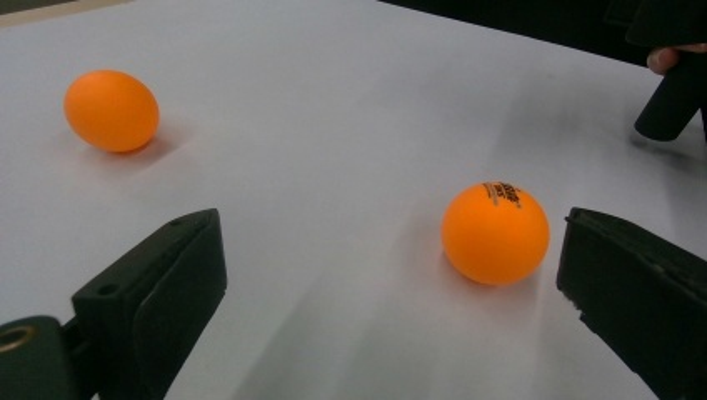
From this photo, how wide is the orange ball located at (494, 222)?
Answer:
Close to 0.038 meters.
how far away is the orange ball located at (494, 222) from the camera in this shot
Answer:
Somewhere near 0.128 meters.
